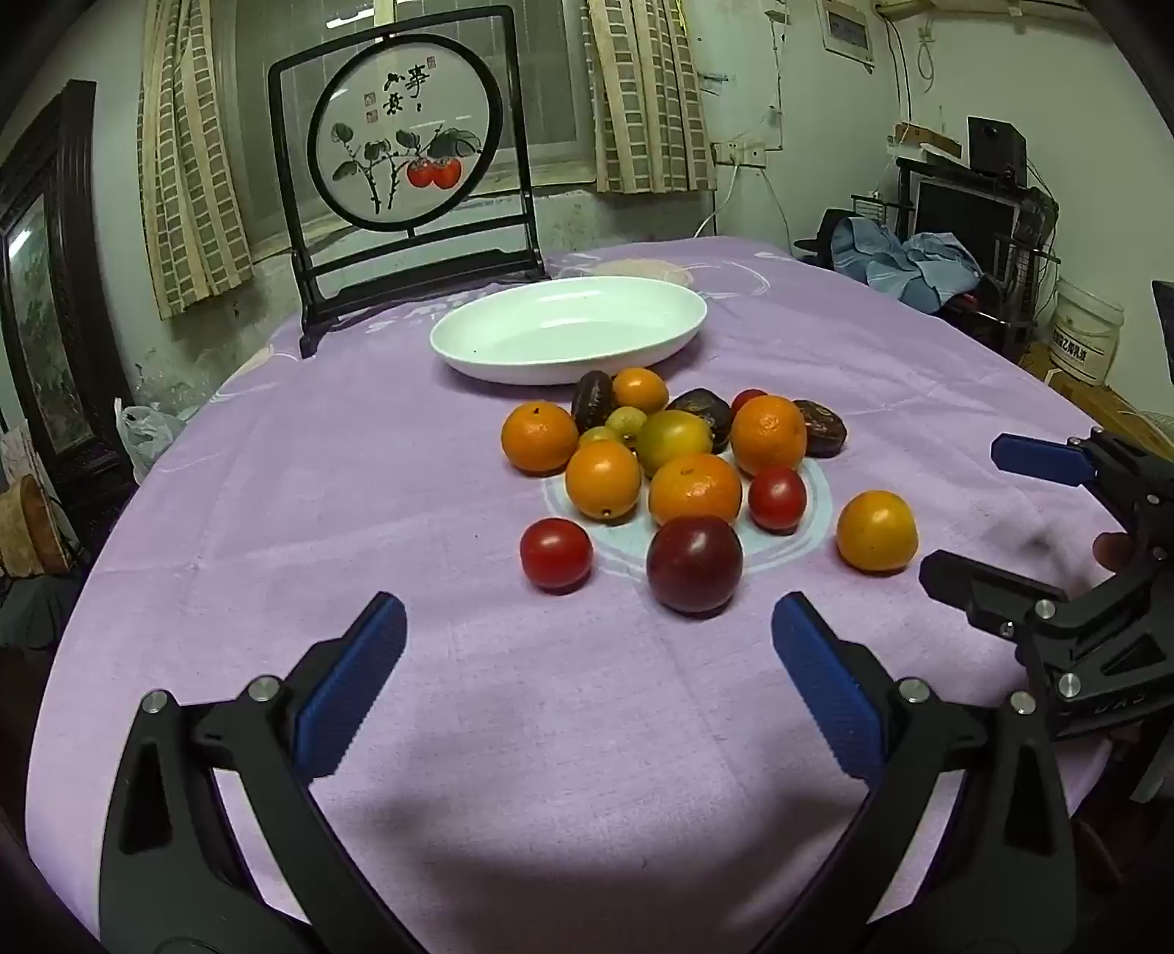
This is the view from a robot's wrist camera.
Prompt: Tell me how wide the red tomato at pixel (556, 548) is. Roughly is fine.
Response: 29 mm

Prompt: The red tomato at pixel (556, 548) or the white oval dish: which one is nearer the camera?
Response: the red tomato

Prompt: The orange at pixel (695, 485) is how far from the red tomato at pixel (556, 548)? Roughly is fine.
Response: 65 mm

